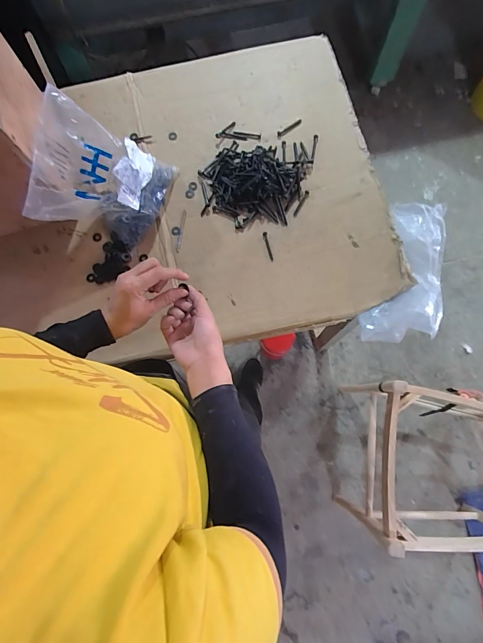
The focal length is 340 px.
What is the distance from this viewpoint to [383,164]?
5.385 feet

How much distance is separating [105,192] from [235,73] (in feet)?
1.508

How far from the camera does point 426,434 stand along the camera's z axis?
1.369 meters

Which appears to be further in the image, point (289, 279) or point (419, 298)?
point (289, 279)

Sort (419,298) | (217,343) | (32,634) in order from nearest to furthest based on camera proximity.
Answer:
(32,634) < (217,343) < (419,298)

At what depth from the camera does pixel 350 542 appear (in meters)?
1.261

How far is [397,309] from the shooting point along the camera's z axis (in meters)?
0.628

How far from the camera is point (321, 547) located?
1.274m

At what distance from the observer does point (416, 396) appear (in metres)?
1.009

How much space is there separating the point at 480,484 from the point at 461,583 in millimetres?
358

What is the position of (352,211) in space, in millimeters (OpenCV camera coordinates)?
(228, -226, 704)

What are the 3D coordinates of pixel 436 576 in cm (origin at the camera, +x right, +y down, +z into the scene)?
(72.1, 94.2, 124.9)

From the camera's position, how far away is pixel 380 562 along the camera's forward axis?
124.1 cm

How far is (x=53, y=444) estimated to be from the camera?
0.206 m

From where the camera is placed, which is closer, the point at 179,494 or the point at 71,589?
the point at 71,589

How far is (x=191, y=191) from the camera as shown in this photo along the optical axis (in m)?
0.748

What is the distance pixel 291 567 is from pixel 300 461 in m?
0.375

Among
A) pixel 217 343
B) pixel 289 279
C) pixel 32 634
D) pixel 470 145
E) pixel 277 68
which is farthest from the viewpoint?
pixel 470 145

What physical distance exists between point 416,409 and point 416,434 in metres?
0.112

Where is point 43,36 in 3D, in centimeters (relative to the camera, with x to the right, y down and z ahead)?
(-71.1, -102.3, 123.9)

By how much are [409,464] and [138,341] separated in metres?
1.218

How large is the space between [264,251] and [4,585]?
2.064 feet

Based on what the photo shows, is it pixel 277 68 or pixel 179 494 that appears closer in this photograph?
pixel 179 494
